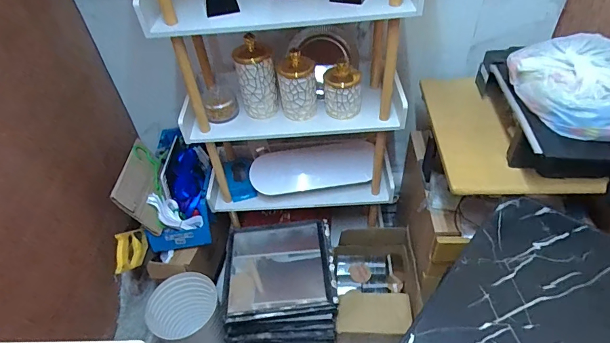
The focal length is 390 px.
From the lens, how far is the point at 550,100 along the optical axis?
2.600 ft

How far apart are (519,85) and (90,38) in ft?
4.97

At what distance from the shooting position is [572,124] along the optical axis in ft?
2.54

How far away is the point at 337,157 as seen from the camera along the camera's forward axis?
1.36 meters

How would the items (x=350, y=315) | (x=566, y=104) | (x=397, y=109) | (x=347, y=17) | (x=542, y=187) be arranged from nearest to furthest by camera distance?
(x=566, y=104)
(x=542, y=187)
(x=347, y=17)
(x=397, y=109)
(x=350, y=315)

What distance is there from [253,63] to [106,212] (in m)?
0.75

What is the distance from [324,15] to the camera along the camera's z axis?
3.270ft

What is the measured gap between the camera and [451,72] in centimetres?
128.8

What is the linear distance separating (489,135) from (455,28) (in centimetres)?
42.9

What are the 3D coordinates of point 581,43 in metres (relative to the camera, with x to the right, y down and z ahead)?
(0.607, -0.281, 0.850)

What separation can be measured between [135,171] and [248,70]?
0.57 m

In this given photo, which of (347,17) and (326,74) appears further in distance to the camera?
(326,74)

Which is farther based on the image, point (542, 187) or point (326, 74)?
point (326, 74)

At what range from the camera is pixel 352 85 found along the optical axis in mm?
1060

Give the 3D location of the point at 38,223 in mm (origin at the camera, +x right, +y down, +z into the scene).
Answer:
(-742, 145, 1081)

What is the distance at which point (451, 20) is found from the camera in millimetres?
1214

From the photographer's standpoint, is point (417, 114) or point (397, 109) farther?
point (417, 114)

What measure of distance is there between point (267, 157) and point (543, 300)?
35.34 inches

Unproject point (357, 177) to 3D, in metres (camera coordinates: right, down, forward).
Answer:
(0.182, 0.022, 1.344)

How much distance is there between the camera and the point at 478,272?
0.76 m

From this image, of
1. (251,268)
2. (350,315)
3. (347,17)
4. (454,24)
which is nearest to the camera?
(347,17)

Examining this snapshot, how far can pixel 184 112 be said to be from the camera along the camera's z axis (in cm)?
111.1

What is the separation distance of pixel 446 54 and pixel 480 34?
11.2cm
